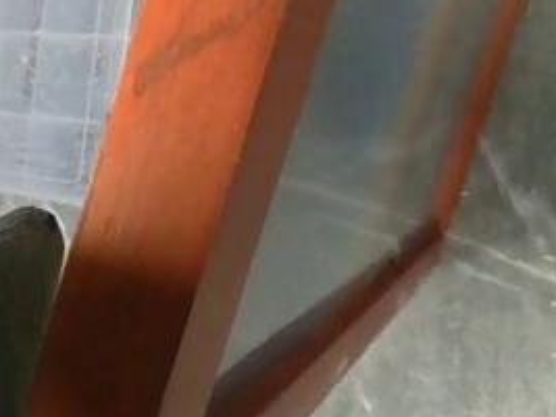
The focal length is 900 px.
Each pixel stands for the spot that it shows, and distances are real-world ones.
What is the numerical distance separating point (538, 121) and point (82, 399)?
331 mm

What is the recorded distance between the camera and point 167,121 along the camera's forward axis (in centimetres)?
11.8

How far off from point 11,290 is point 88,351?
0.056 feet

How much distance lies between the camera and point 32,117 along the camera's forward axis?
568mm

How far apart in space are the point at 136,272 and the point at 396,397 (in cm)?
35.6

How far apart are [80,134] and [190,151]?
0.436 metres

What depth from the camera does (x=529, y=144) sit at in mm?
415

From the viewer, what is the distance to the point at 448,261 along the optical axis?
439 mm

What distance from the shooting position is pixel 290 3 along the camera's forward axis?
0.112 metres

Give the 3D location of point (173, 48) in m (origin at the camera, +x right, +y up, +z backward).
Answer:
(-0.013, 0.021, -0.117)

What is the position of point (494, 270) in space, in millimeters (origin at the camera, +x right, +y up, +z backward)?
(103, -29, -426)

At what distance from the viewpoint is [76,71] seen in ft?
1.780

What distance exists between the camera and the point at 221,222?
0.383 feet

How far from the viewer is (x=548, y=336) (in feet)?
1.344

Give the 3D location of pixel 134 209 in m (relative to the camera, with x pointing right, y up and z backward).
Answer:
(-0.018, 0.000, -0.120)

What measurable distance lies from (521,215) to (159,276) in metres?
0.325

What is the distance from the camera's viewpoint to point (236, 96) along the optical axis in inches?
4.51
